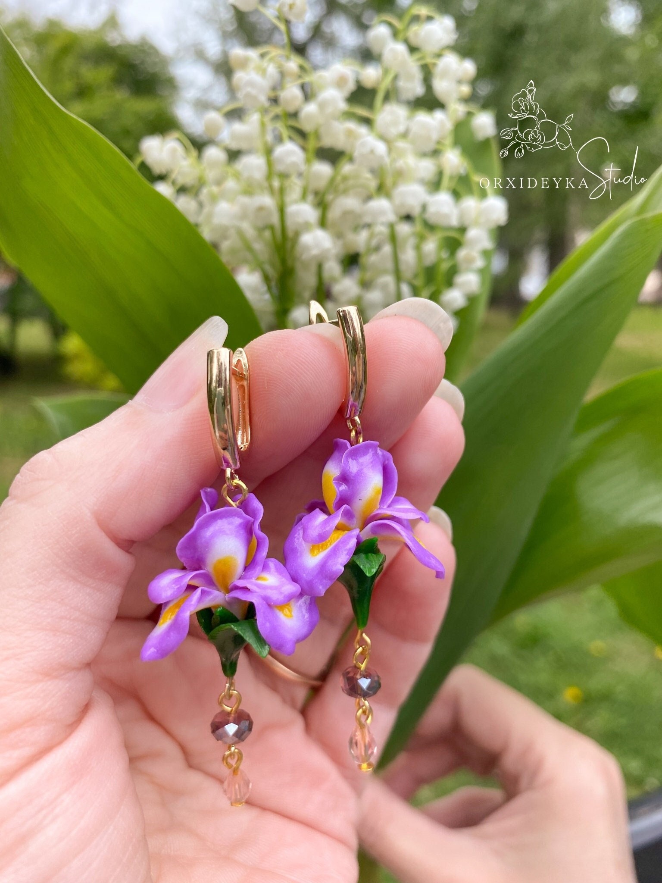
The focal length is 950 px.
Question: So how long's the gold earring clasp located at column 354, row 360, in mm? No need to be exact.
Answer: 19 mm

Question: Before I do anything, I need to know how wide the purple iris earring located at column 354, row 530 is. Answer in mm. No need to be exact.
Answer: 19 mm

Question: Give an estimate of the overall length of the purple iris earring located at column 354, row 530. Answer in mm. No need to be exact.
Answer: 64 mm

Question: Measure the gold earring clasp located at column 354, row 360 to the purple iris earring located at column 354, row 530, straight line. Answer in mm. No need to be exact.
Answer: 25 mm

